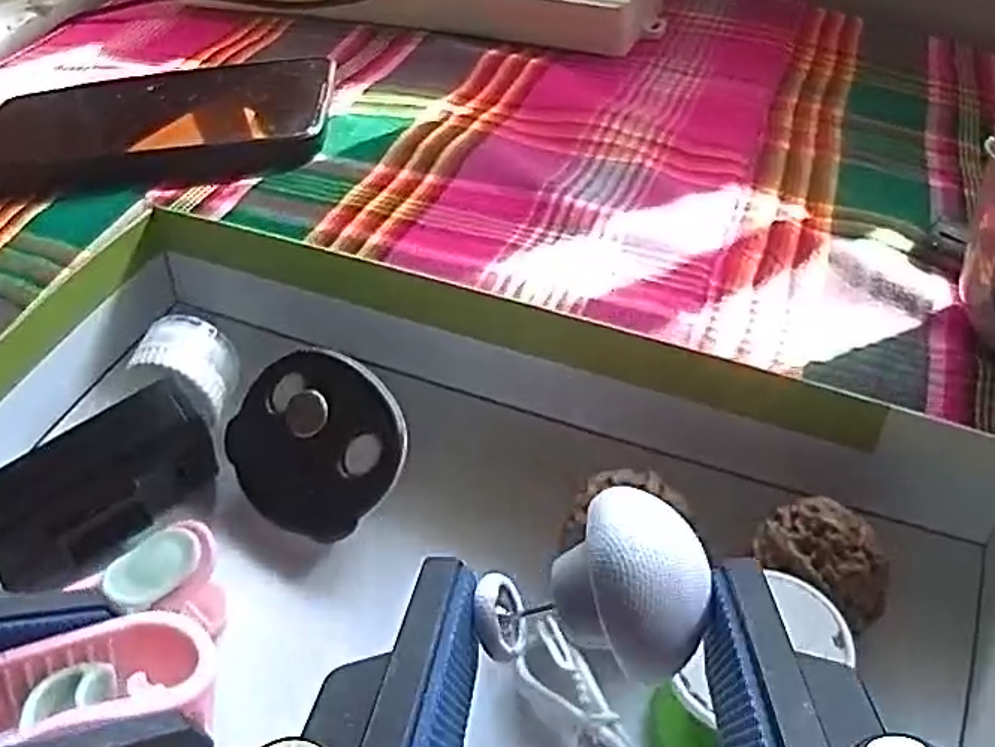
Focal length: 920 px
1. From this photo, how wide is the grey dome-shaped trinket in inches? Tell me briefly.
Roughly 0.7 inches.
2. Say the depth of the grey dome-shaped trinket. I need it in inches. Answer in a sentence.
Its depth is about 4.3 inches.
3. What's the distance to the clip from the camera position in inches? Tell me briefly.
Maybe 5.1 inches.
